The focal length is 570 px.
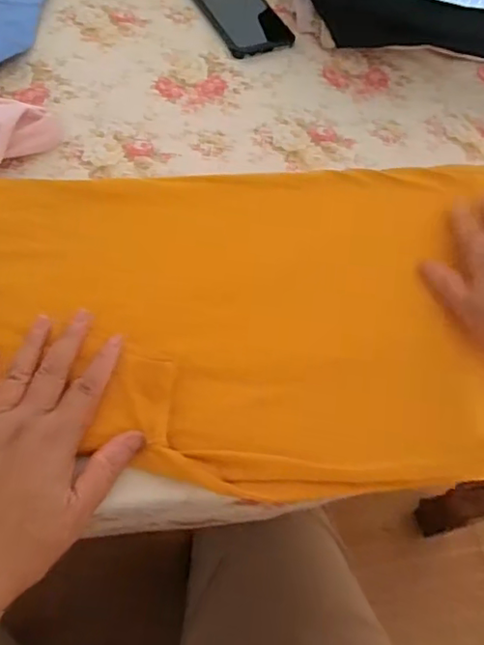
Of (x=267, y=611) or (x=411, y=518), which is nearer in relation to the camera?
(x=267, y=611)

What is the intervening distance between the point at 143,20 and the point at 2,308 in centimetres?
38.0

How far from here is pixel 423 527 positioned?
118.0 centimetres

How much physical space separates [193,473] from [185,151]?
11.44 inches

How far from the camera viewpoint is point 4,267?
0.45m

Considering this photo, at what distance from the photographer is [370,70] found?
61.1cm

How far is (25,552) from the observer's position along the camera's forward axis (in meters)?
0.35

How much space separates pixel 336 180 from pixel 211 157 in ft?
0.39

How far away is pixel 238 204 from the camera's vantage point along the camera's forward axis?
49.0 centimetres

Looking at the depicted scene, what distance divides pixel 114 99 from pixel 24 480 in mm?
375

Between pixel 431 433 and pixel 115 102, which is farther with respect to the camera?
pixel 115 102

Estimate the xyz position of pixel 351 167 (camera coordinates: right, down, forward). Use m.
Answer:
(0.105, -0.151, 0.538)

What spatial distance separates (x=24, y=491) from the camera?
355mm

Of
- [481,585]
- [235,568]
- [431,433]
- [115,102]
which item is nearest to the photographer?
[431,433]

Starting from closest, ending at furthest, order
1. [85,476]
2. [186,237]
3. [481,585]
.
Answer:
[85,476], [186,237], [481,585]

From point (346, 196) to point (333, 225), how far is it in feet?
0.12

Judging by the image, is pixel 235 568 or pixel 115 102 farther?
pixel 235 568

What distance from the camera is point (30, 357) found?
1.331 ft

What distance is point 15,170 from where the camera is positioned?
490mm

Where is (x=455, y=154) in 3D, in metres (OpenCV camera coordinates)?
(0.213, -0.169, 0.560)

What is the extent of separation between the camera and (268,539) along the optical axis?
61.3 cm

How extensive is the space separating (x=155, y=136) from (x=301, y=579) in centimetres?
45.1

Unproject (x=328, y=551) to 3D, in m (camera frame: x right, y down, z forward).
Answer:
(0.083, 0.218, 0.617)
